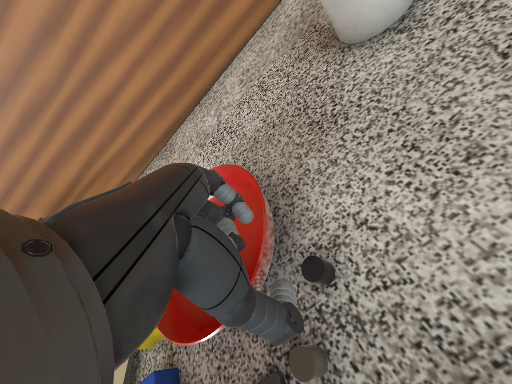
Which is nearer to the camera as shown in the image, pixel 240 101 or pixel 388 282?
pixel 388 282

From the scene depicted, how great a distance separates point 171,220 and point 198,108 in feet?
1.66

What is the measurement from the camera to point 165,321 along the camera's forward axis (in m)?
0.23

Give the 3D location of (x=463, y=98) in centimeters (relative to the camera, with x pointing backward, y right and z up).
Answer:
(-17.4, 15.9, 7.2)

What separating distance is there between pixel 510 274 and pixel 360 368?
0.10m

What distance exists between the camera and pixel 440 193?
0.16 meters

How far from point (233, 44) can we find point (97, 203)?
0.53 m

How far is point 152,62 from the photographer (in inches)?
17.98

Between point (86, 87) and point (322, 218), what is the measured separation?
0.51 metres

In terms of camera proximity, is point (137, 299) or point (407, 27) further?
point (407, 27)

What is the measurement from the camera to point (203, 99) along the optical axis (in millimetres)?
527

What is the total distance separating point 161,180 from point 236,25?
0.51 m

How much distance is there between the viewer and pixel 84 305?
0.134 feet

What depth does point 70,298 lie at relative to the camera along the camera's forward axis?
0.04m

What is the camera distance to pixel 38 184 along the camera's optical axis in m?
0.53

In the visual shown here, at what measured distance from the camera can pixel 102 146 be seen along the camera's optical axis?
0.52 metres

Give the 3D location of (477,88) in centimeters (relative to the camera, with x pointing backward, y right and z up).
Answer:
(-17.1, 16.7, 7.8)

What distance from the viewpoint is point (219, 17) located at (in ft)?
1.47

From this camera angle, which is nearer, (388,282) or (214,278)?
(214,278)

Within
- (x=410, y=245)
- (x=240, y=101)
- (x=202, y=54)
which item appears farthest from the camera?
(x=202, y=54)

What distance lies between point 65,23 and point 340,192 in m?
0.52

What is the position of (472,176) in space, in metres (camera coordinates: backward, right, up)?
(-0.152, 0.145, 0.010)

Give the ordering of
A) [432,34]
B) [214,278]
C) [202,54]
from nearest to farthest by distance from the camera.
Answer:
[214,278], [432,34], [202,54]
